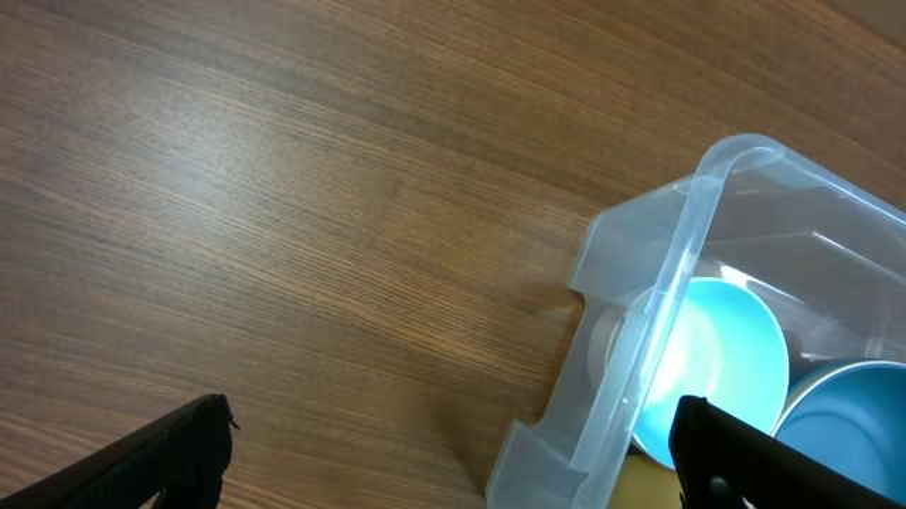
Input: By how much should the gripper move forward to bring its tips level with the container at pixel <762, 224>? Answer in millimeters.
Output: 187mm
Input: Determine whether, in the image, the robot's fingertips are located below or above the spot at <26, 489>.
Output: Above
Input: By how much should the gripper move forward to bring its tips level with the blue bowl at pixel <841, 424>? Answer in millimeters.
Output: 184mm
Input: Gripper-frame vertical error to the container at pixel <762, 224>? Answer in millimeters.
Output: Down 32mm
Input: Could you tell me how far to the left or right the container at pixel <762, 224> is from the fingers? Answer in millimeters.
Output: Right 187mm
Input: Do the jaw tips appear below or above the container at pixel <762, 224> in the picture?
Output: Below
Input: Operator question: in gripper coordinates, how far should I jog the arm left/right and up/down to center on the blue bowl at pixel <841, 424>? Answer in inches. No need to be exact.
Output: Right 12in / down 8in
